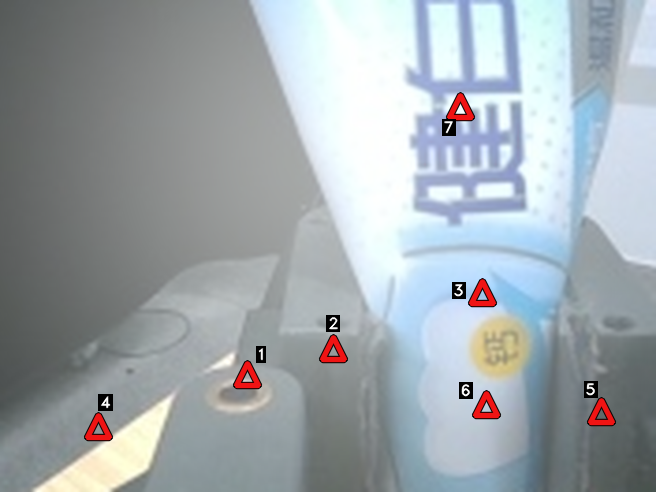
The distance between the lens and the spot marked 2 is seventy-six millimetres.
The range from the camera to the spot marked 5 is seventy-six millimetres.
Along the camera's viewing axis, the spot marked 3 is eighty-one millimetres out.
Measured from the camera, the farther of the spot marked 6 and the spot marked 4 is the spot marked 4.
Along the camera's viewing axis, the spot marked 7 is seventy-nine millimetres out.
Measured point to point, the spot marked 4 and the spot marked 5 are one thousand four hundred eighty-eight millimetres apart.
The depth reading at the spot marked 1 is seventy-five millimetres.
